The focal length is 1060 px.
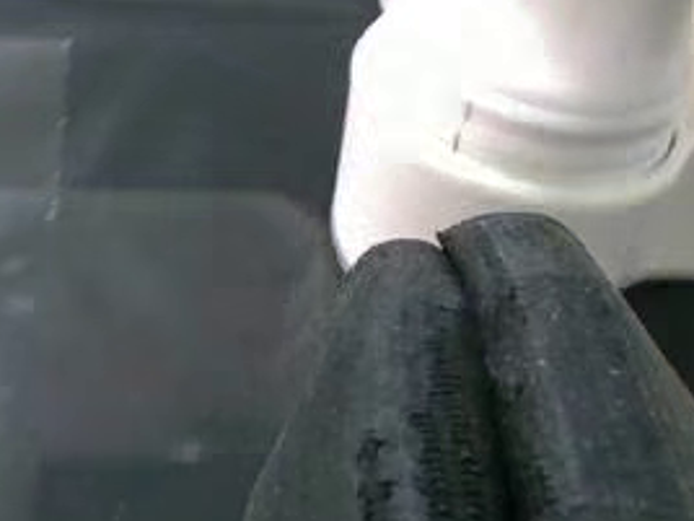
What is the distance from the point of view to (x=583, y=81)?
0.513 feet

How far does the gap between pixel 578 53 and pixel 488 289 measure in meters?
0.087

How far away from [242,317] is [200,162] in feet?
0.148

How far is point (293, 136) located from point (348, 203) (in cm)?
4.2

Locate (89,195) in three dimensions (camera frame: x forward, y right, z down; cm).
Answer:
(20.9, -5.1, -1.3)

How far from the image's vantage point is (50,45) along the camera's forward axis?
243 millimetres

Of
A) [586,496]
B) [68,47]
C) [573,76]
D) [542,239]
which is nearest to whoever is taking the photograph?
[586,496]

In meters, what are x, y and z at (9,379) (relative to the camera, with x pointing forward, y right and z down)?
(0.175, -0.055, 0.019)

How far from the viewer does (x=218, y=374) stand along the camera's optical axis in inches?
7.08

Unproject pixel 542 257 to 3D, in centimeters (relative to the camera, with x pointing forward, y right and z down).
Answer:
(7.9, 1.5, 0.0)

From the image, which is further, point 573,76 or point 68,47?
point 68,47

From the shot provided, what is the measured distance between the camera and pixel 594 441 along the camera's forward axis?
2.51 inches

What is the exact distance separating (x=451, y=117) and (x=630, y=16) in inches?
1.30

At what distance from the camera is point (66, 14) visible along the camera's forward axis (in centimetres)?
25.0

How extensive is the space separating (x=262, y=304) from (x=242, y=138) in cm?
4.9

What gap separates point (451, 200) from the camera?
0.169 m

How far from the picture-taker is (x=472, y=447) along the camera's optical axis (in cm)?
6.6

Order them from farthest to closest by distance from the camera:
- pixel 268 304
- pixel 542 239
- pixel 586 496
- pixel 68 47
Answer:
pixel 68 47 > pixel 268 304 > pixel 542 239 > pixel 586 496

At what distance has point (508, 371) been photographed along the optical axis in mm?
70

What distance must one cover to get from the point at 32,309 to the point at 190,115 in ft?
0.209

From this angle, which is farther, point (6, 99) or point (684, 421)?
point (6, 99)

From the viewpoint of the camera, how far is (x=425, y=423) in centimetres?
6.6
